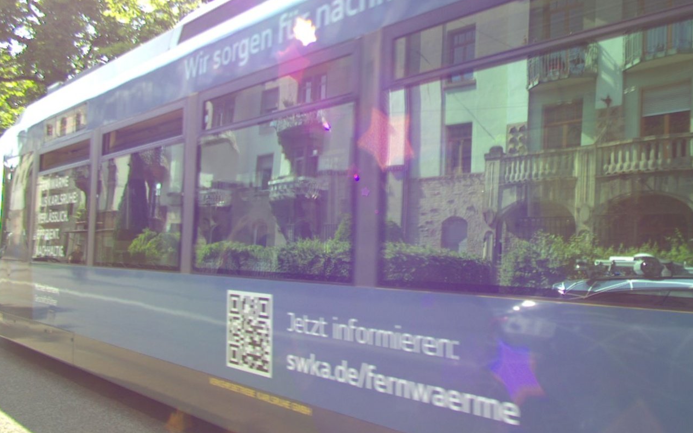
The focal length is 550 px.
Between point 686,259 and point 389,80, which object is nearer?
point 389,80

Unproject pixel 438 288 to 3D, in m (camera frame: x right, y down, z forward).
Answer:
(0.78, 0.59, 4.52)

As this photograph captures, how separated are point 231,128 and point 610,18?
2.57m

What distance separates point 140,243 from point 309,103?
9.22 ft

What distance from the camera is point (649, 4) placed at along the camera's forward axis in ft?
6.02

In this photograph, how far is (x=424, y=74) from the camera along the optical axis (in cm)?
248

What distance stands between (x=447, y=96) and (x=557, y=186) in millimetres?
634

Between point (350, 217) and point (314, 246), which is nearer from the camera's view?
point (350, 217)

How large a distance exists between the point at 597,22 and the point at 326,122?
4328mm

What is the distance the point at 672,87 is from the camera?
152 inches

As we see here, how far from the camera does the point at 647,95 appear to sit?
3915 millimetres

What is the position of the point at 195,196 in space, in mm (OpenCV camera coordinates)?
(-1054, -136, 3935)

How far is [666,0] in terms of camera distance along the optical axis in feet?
5.88

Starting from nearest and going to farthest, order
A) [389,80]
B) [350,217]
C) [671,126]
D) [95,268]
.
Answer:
[389,80], [350,217], [671,126], [95,268]

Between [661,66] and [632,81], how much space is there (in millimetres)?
210

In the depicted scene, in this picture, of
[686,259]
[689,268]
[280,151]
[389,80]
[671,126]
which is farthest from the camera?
[280,151]

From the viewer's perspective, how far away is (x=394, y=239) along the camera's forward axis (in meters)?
2.53

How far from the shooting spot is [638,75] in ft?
12.8

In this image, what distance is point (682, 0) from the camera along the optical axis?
1730mm

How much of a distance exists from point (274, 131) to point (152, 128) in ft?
6.87

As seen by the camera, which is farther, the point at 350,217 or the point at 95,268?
the point at 95,268

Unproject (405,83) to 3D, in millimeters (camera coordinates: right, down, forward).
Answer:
(281, -608, 2569)

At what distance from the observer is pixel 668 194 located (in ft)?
10.5
